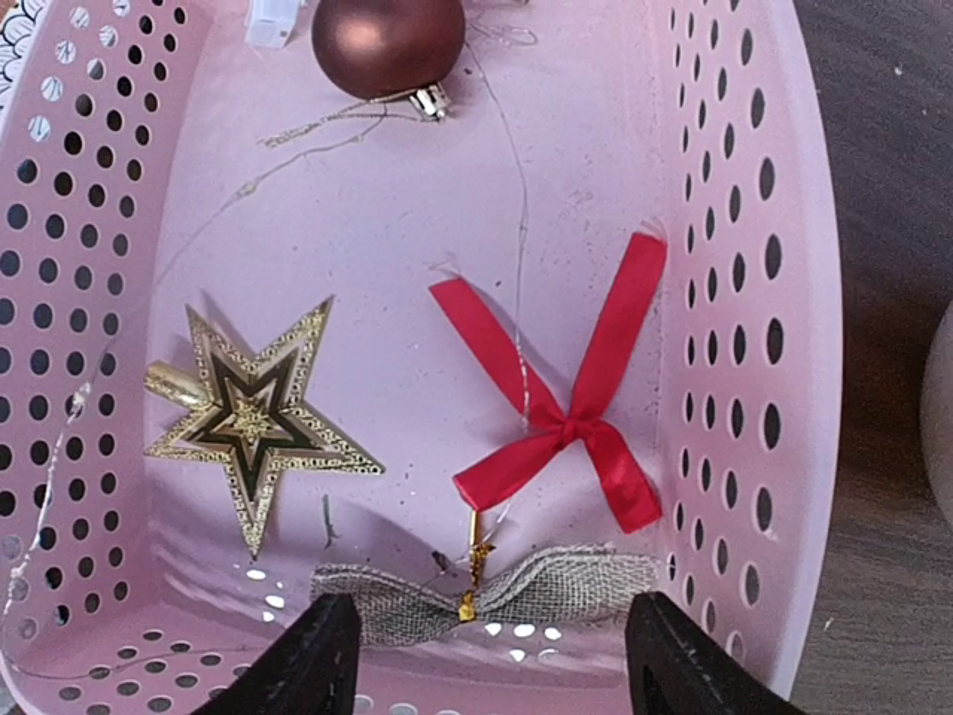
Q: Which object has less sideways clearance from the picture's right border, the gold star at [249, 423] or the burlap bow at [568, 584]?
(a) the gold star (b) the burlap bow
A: b
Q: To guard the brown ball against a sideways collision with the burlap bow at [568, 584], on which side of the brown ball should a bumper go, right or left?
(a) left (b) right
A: b
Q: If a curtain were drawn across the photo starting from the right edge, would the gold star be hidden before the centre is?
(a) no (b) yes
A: a
